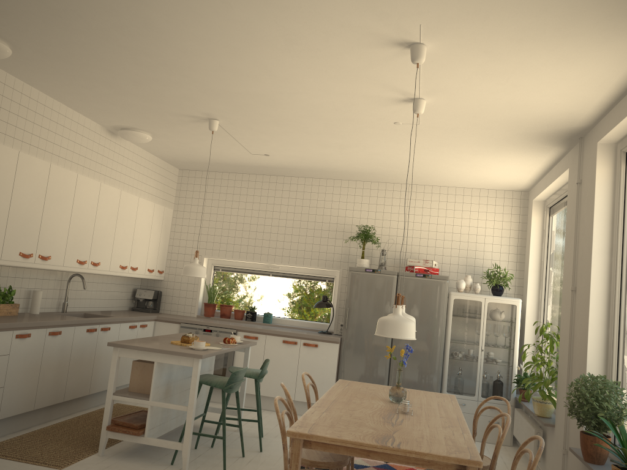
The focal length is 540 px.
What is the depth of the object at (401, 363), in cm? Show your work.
Edges: (405, 344), (397, 403)
Physical span ≈ 39.7 cm
Apparent span = √((405 − 397)² + (403 − 344)²) = 60 px
Depth = focal length × physical span / apparent span = 540 × 39.7 / 60 = 357.3 cm
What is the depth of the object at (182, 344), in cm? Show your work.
Edges: (170, 342), (210, 345)
Physical span ≈ 34.0 cm
Apparent span = √((210 − 170)² + (345 − 342)²) = 40 px
Depth = focal length × physical span / apparent span = 540 × 34.0 / 40 = 459.0 cm
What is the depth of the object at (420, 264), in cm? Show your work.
Edges: (407, 261), (438, 264)
Physical span ≈ 36.9 cm
Apparent span = √((438 − 407)² + (264 − 261)²) = 31 px
Depth = focal length × physical span / apparent span = 540 × 36.9 / 31 = 642.8 cm
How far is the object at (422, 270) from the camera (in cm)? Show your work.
Edges: (405, 268), (439, 271)
Physical span ≈ 40.2 cm
Apparent span = √((439 − 405)² + (271 − 268)²) = 34 px
Depth = focal length × physical span / apparent span = 540 × 40.2 / 34 = 638.5 cm
